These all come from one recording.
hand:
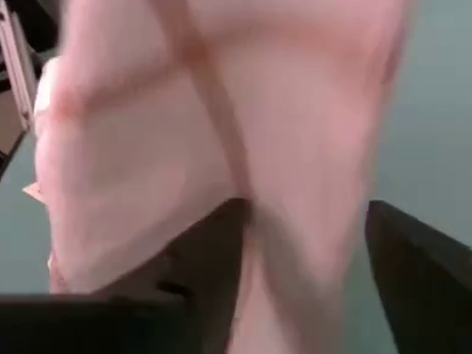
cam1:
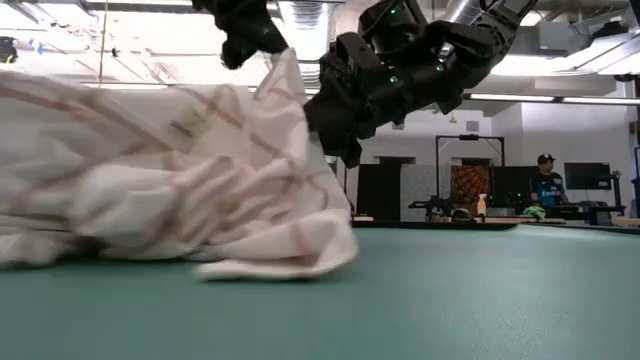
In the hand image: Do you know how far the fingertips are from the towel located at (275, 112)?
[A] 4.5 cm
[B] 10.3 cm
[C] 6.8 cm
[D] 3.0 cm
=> [D] 3.0 cm
